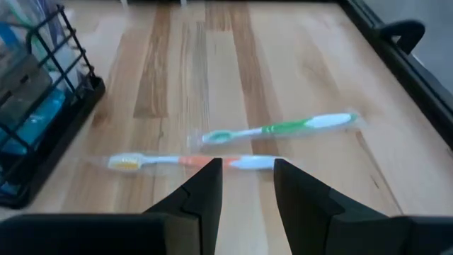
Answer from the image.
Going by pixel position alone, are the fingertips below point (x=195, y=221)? no
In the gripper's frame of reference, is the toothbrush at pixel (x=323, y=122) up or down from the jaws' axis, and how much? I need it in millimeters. down by 32mm
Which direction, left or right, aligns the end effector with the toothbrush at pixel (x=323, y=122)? right
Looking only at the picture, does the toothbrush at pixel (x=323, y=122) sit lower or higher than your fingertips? higher
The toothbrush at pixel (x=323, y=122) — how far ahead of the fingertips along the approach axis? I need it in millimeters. 155mm
